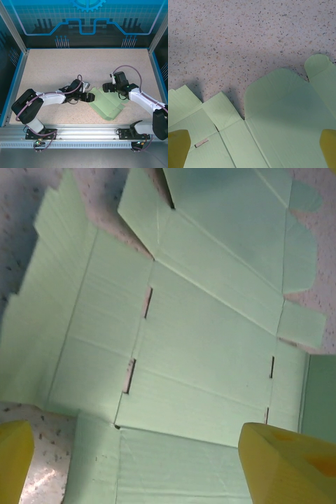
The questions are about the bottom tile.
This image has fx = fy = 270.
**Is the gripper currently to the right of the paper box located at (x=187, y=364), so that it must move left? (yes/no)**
no

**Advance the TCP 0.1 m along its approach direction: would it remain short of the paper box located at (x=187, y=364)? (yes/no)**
no

